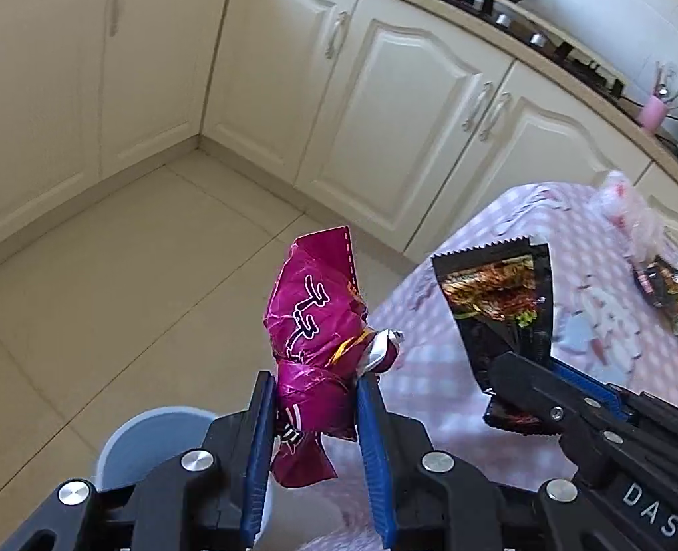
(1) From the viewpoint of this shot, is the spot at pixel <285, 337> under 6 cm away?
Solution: no
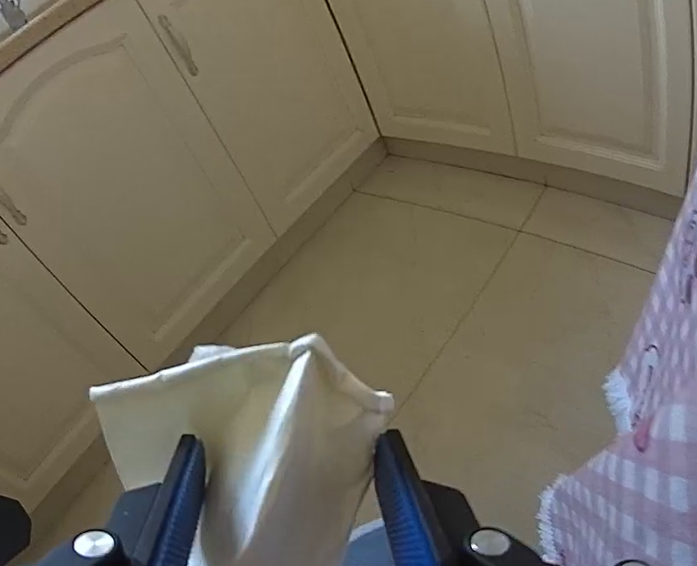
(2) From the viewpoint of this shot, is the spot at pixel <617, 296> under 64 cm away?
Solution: no
